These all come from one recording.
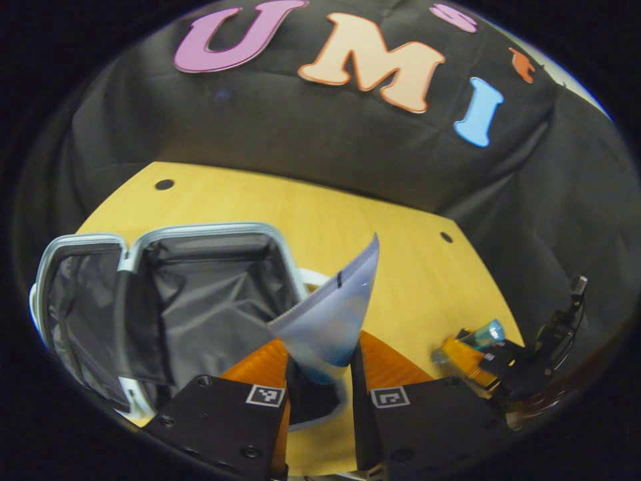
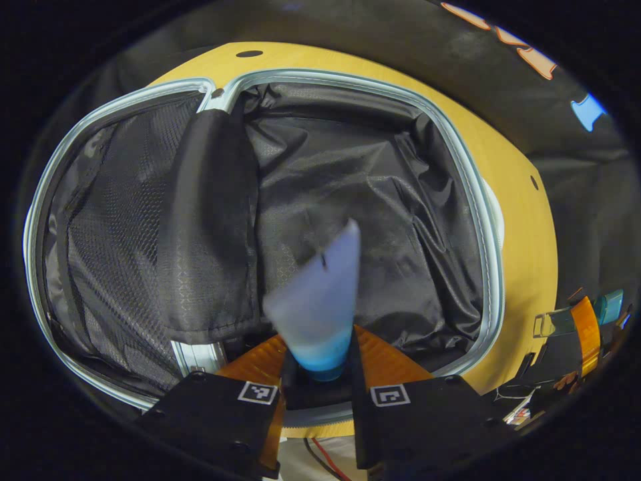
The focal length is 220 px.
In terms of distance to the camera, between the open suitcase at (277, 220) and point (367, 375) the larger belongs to the open suitcase at (277, 220).
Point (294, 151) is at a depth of 191 mm.
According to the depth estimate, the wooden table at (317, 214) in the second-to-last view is 499 mm from the camera.
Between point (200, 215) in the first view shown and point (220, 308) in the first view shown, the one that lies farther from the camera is point (200, 215) in the first view shown.
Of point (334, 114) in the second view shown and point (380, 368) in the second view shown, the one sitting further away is point (334, 114) in the second view shown.
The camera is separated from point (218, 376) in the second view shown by 66 mm.
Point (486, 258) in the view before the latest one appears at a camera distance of 667 mm.
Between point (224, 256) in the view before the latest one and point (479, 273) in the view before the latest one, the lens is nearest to point (224, 256) in the view before the latest one.
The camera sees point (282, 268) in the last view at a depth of 172 mm.
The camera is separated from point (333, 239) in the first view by 443 mm.
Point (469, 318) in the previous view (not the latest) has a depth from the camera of 368 mm.
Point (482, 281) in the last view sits 157 mm from the camera.
